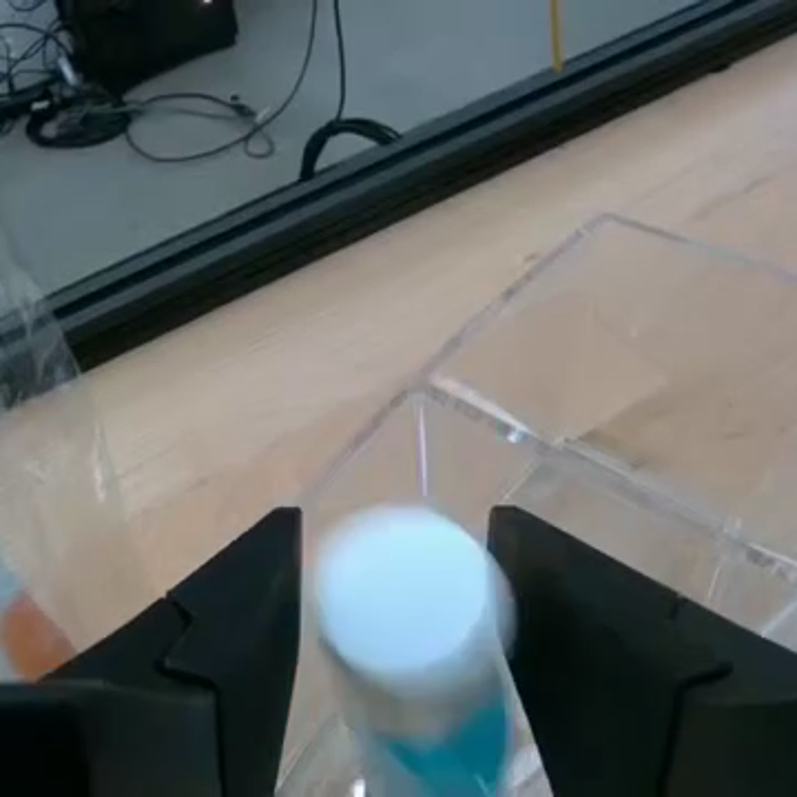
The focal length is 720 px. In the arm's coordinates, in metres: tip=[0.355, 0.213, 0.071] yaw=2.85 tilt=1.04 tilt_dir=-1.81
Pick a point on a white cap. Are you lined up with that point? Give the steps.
White cap: pixel (410, 583)
Where the gripper would land if it went straight down: (400, 693)
Gap right in the picture ≈ 0.002 m
Gap up in the picture ≈ -0.018 m (measured in the arm's xy plane; from this camera angle, the point appears above the landing spot)
Picture right, in the arm's axes = (cos(yaw), sin(yaw)) = (cos(2.85), sin(2.85)) = (-0.958, 0.287)
Picture up, in the arm's axes = (-sin(yaw), cos(yaw)) = (-0.287, -0.958)
Move = gap right × picture right + gap up × picture up = 0.002 × (-0.958, 0.287) + (-0.018) × (-0.287, -0.958) = (0.003, 0.018) m
New position = tip + move = (0.355, 0.213) + (0.003, 0.018) = (0.358, 0.231) m
Length of the move = √(0.003² + 0.018²) = 0.018 m
Lined up (within 0.02 m)? 0.018 < 0.02, so yes
